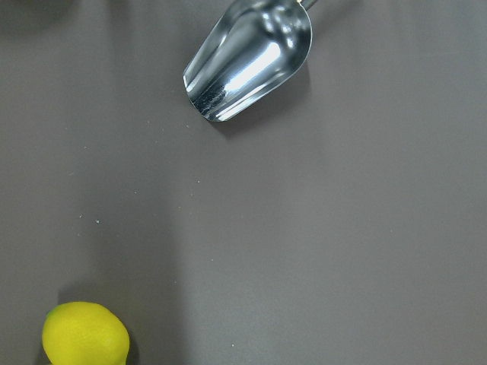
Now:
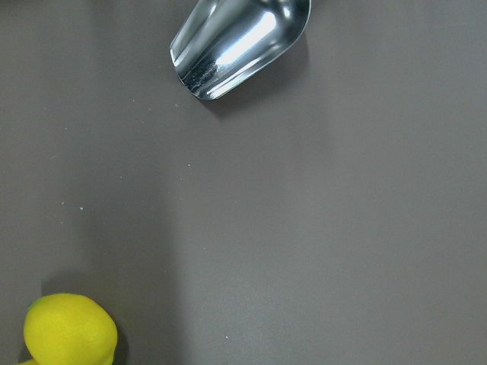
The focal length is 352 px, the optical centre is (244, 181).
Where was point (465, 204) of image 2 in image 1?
[457, 219]
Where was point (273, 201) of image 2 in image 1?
[277, 215]
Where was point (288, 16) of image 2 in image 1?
[291, 46]
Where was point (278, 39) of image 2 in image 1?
[282, 66]
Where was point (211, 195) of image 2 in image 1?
[219, 210]
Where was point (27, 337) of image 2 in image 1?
[45, 343]
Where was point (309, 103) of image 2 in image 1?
[310, 124]
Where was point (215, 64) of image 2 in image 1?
[224, 89]
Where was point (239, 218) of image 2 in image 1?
[245, 232]
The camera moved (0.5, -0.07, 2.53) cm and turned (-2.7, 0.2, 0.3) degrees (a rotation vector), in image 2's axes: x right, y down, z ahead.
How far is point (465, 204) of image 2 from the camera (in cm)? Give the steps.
Match in image 1: (457, 219)
Lens distortion: small
Corrected for the turn = (457, 219) rotated by (2.7, -0.2, -0.3) degrees = (455, 201)
Shift in x = 455 - 465 = -10 px
Pixels from centre = 455 - 244 = 211 px
Depth = (focal length * move right - pixels from centre * move ahead) / shift = (352 * 0.5 - 211 * 2.53) / (-10) = (176 - 533.83) / (-10) = -357.83 / (-10) = 35.8 cm
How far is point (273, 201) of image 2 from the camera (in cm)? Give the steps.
Match in image 1: (277, 215)
Lens distortion: small
Corrected for the turn = (277, 215) rotated by (2.7, -0.2, -0.3) degrees = (276, 198)
Shift in x = 276 - 273 = 3 px, too small to triangulate
Depth ≈ 35.6 cm
